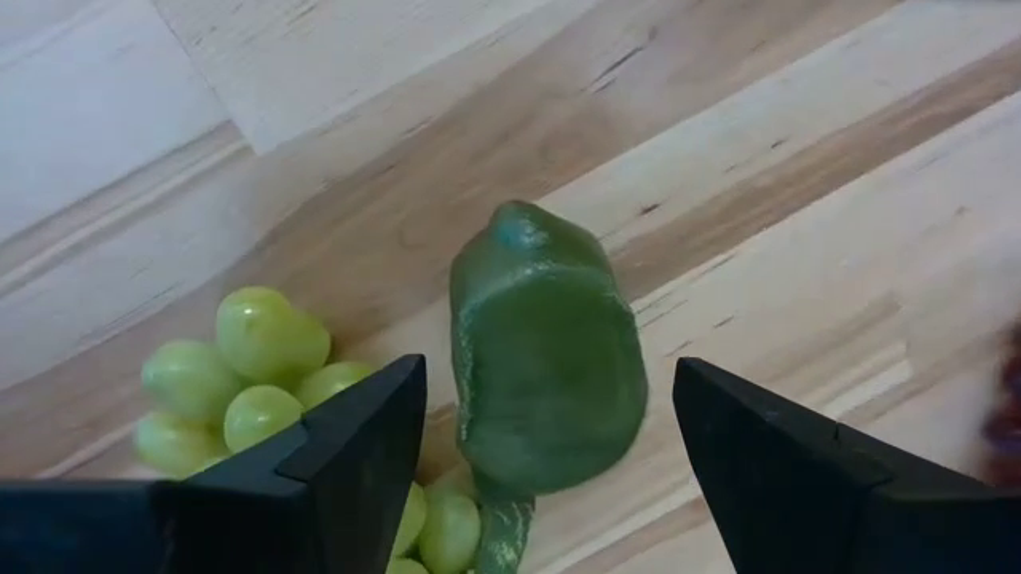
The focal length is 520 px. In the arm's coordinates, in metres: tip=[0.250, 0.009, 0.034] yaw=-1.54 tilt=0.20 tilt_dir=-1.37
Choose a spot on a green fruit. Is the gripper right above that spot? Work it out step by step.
Green fruit: at (193, 385)
Where the gripper would land: (555, 372)
Offset right in the picture ≈ -0.080 m
Offset up in the picture ≈ -0.004 m
Picture right, in the arm's axes = (cos(yaw), sin(yaw)) = (cos(-1.54), sin(-1.54)) = (0.031, -1.000)
Picture up, in the arm's axes = (-sin(yaw), cos(yaw)) = (1.000, 0.031)
Move = offset right × picture right + offset up × picture up = -0.080 × (0.031, -1.000) + (-0.004) × (1.000, 0.031) = (-0.006, 0.080) m
Goal = tip + move = (0.250, 0.009) + (-0.006, 0.080) = (0.244, 0.089) m
Distance to move = √((-0.006)² + 0.080²) = 0.080 m
Lined up (within 0.02 m)? 0.080 ≥ 0.02, so no
